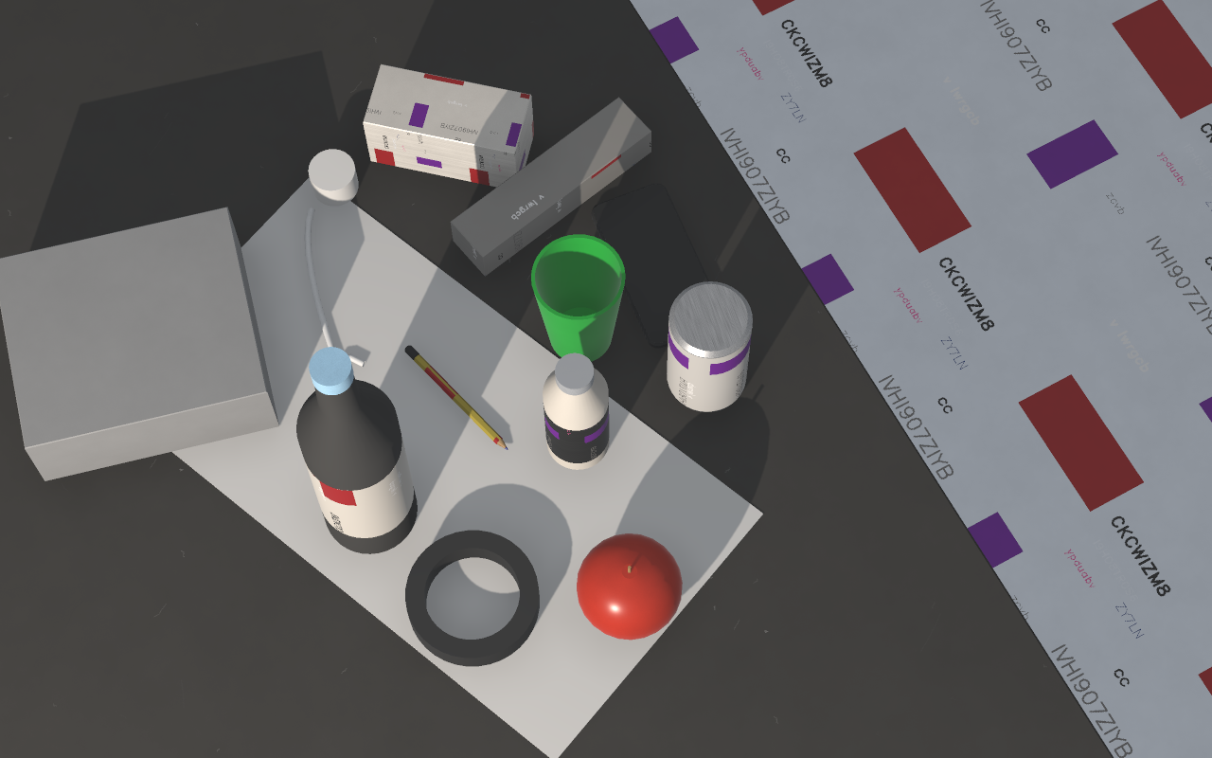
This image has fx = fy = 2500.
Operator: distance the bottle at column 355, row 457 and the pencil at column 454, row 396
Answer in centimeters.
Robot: 24
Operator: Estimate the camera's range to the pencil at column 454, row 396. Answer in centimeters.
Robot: 207
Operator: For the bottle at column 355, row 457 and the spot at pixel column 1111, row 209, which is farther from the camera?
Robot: spot at pixel column 1111, row 209
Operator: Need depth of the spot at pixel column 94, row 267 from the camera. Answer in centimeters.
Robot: 204
